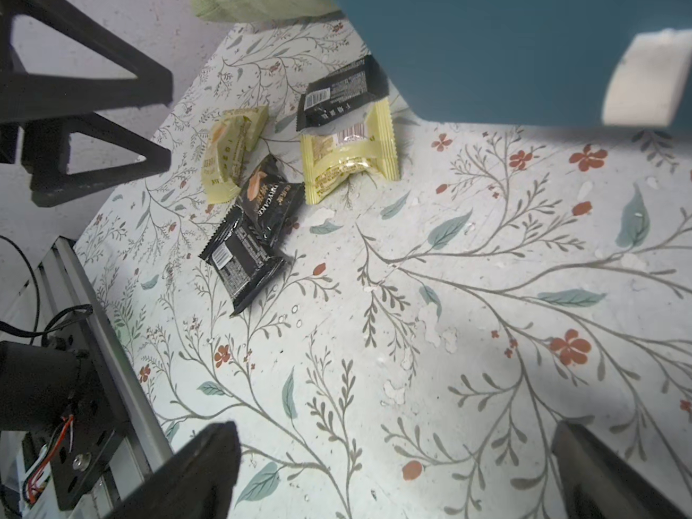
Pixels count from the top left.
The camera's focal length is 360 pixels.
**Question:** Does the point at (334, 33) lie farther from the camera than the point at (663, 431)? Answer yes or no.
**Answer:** Yes.

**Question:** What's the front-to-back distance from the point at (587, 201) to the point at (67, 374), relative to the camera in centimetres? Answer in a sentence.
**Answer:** From the viewpoint, the point at (67, 374) is farther than the point at (587, 201) by approximately 18.3 cm.

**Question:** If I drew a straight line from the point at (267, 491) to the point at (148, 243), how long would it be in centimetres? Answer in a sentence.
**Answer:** From the point at (267, 491) to the point at (148, 243) it is 30.8 cm.

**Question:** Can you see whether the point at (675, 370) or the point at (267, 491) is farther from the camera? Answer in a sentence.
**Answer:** In terms of distance to the camera, between the point at (675, 370) and the point at (267, 491) the larger belongs to the point at (267, 491).

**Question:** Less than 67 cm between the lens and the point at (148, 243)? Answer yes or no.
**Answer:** Yes.

